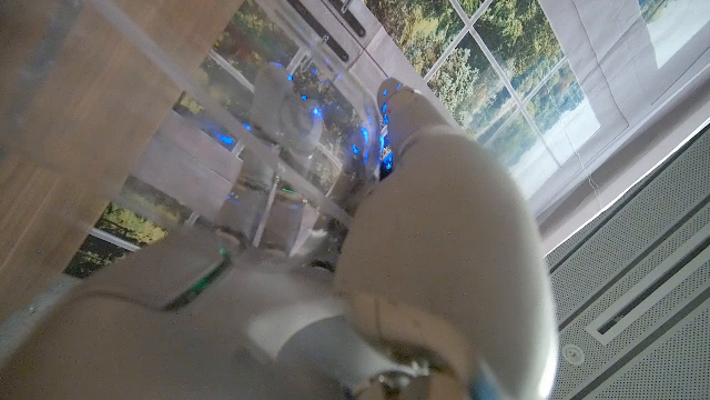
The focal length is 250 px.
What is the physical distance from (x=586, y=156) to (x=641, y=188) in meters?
0.910

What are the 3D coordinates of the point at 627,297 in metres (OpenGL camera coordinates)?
(1.055, -0.321, -0.978)

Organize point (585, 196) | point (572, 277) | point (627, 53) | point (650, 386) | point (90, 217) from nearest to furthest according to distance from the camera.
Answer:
point (90, 217)
point (627, 53)
point (585, 196)
point (650, 386)
point (572, 277)

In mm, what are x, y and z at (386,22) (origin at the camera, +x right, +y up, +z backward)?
(47, 293, -423)

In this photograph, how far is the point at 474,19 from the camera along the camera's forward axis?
0.448 meters

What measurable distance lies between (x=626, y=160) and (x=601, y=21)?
1.035 feet

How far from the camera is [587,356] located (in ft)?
3.181

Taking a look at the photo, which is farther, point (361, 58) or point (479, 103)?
point (479, 103)

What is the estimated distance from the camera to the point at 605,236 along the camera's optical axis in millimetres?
1130

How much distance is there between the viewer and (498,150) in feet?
1.834

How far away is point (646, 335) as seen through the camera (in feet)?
2.945

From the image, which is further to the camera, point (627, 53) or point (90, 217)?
point (627, 53)

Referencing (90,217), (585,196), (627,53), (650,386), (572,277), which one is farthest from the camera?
(572,277)

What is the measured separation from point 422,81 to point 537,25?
0.237 metres

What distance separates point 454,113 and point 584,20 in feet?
0.941

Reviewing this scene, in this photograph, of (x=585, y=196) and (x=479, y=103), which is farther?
(x=585, y=196)

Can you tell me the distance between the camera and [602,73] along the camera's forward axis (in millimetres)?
528

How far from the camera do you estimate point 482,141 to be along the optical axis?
1.783ft

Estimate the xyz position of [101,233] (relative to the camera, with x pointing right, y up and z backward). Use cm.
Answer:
(-48.8, -4.4, -47.1)

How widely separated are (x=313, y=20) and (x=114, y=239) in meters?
0.528

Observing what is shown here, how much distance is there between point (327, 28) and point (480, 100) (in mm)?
323

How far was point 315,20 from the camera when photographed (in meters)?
0.401

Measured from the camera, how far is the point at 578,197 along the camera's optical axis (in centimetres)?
63.1
